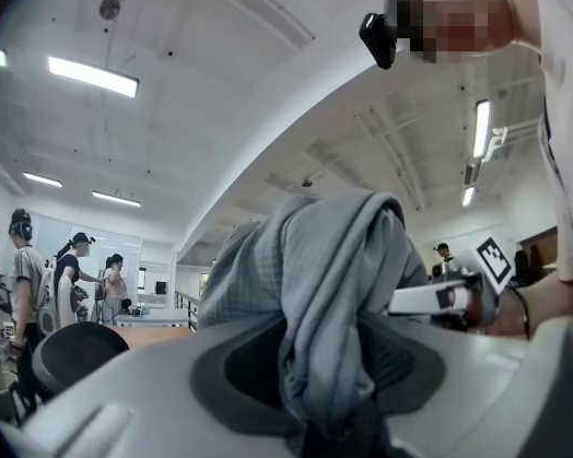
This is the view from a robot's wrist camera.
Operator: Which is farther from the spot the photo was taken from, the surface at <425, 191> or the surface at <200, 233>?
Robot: surface at <425, 191>
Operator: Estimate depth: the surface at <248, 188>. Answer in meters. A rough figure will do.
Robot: 1.6
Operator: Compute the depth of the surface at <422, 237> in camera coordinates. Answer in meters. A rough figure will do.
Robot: 4.4
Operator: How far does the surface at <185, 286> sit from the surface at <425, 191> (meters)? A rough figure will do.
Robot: 8.3
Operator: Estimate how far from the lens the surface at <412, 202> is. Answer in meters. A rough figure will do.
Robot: 4.1
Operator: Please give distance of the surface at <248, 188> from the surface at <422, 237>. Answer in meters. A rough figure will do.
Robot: 5.6
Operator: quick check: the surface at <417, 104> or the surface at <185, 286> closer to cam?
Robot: surface at <417, 104>
